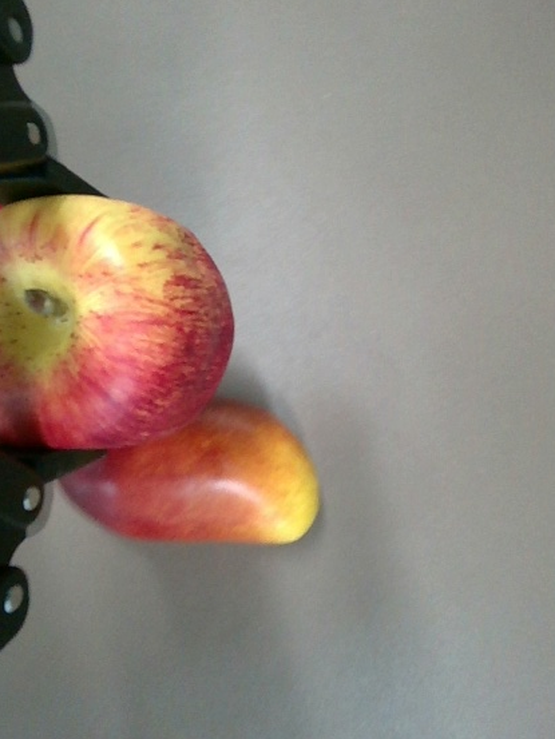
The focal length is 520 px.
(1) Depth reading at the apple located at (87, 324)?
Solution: 109 mm
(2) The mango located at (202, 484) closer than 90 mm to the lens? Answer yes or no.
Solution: no
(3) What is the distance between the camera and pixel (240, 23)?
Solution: 294 mm
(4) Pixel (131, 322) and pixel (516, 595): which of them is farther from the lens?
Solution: pixel (516, 595)
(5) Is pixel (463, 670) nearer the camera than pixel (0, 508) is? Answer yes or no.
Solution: no
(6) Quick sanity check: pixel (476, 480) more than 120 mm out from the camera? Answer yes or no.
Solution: yes
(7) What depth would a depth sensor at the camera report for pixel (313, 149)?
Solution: 280 mm
